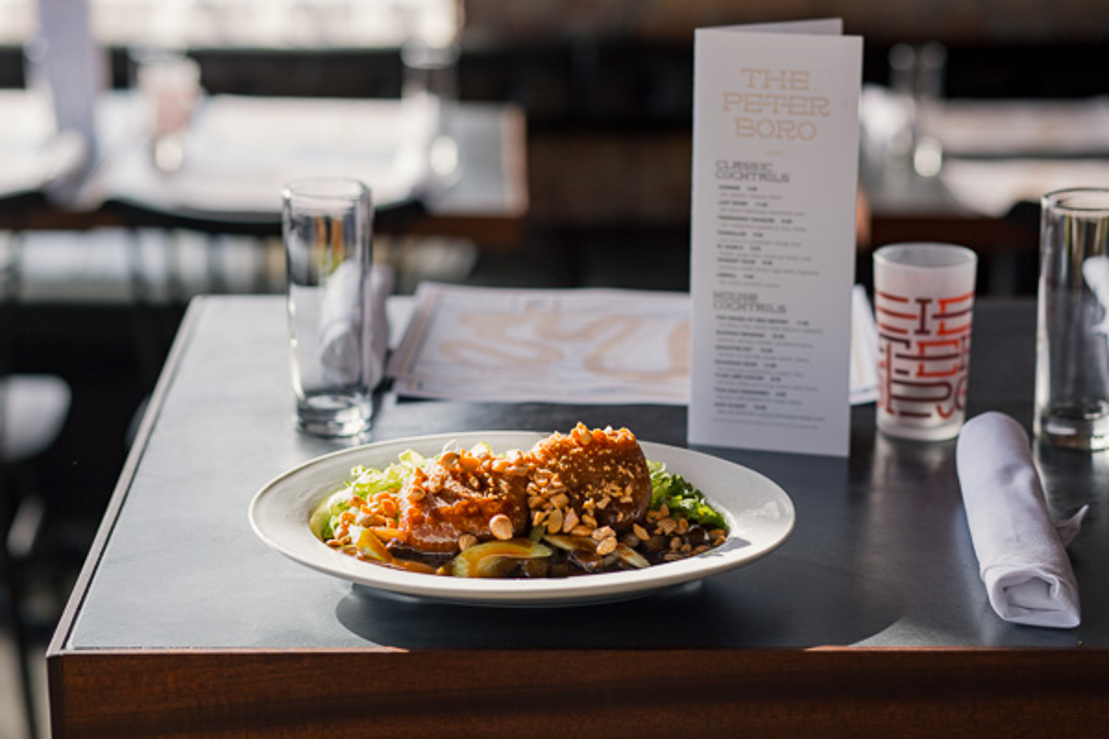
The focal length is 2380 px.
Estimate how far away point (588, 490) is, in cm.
131.8
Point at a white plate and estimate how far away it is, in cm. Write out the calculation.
Position in the image: (705, 472)
Edge pixels: (250, 520), (790, 531)
Size in pixels = √((790 - 250)² + (531 - 520)²) = 540 px
True size ≈ 29.9 cm
Depth = focal length × true size / size in pixels = 2380 × 29.9 / 540 = 131.8 cm
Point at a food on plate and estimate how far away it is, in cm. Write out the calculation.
Position in the image: (522, 508)
Edge pixels: (311, 520), (714, 508)
Size in pixels = √((714 - 311)² + (520 - 508)²) = 403 px
True size ≈ 22.3 cm
Depth = focal length × true size / size in pixels = 2380 × 22.3 / 403 = 131.7 cm
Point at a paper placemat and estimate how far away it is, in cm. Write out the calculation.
Position in the image: (566, 346)
Edge pixels: (400, 342), (873, 350)
Size in pixels = √((873 - 400)² + (350 - 342)²) = 473 px
True size ≈ 34.4 cm
Depth = focal length × true size / size in pixels = 2380 × 34.4 / 473 = 173.1 cm
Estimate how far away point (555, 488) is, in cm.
131.5
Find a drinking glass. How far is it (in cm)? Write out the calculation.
Position in the image: (329, 303)
Edge pixels: (326, 178), (333, 435)
Size in pixels = √((333 - 326)² + (435 - 178)²) = 257 px
True size ≈ 16.9 cm
Depth = focal length × true size / size in pixels = 2380 × 16.9 / 257 = 156.5 cm
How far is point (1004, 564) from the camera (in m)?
1.306
